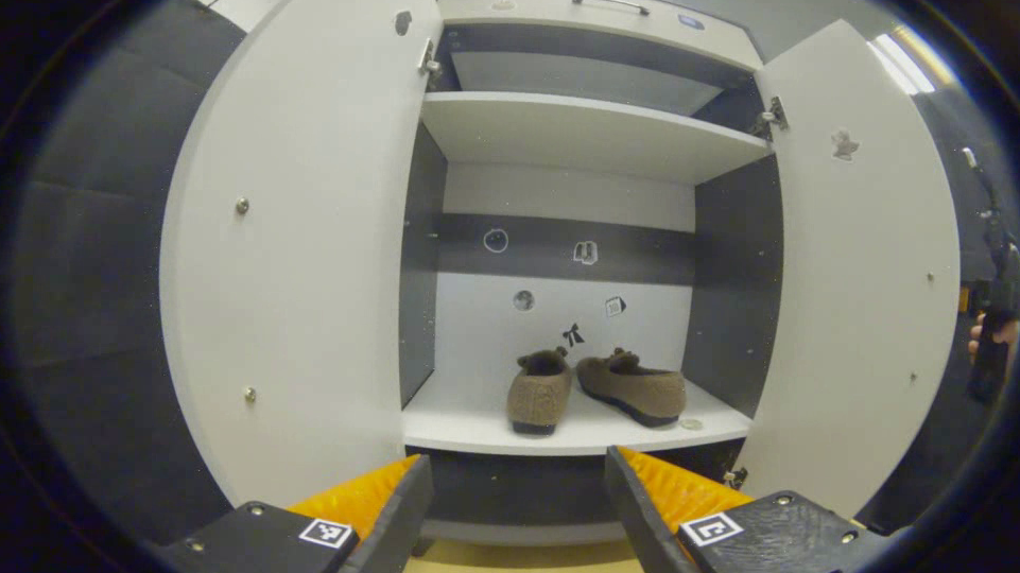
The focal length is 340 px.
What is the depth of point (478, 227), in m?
0.621
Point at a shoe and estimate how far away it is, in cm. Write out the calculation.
Position in the image: (538, 393)
Edges: (512, 382), (567, 397)
Span in pixels = √((567 − 512)² + (397 − 382)²) = 57 px
Actual span ≈ 7.3 cm
Depth = focal length × actual span / span in pixels = 340 × 7.3 / 57 = 43.5 cm
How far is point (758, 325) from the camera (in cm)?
42.7
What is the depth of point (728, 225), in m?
0.523
